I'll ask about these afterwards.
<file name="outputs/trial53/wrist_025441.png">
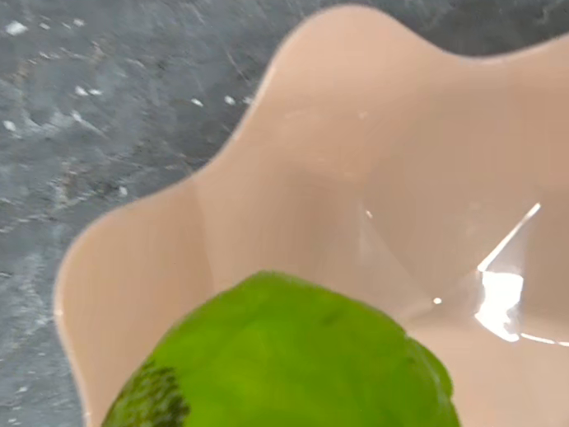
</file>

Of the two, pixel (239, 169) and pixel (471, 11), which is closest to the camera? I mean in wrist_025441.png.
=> pixel (239, 169)
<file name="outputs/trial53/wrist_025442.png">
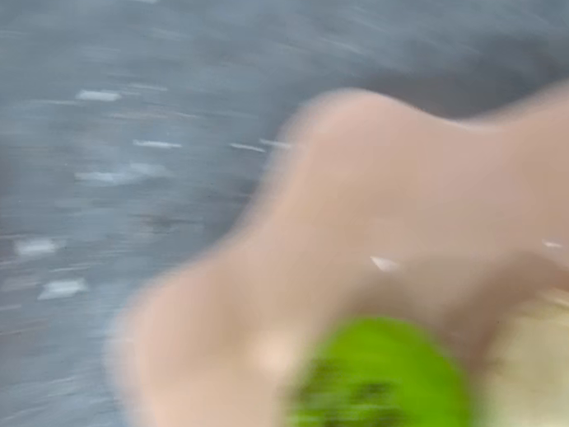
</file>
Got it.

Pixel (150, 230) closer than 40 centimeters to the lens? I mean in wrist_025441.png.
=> yes
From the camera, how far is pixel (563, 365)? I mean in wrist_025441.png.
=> 20.0 centimeters
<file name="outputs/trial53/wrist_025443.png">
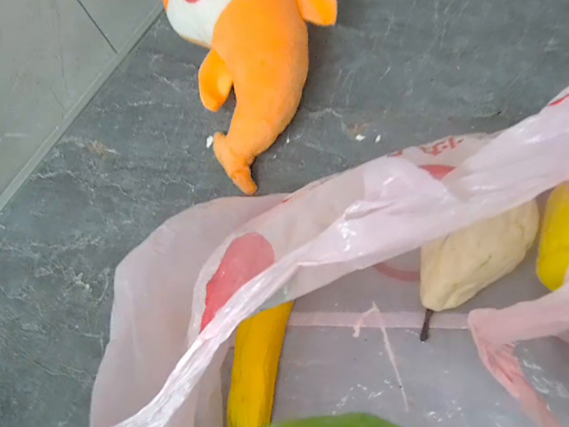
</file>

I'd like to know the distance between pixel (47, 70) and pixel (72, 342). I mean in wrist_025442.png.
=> 13.2 centimeters
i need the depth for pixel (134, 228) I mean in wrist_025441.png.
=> 16.4 centimeters
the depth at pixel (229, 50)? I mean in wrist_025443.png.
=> 43.8 centimeters
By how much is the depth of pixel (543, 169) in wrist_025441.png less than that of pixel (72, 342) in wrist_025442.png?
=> 6.6 centimeters
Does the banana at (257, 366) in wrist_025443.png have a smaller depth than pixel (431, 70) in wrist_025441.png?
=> no
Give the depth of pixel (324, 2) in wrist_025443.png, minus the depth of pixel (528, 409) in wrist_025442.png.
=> 27.6 centimeters
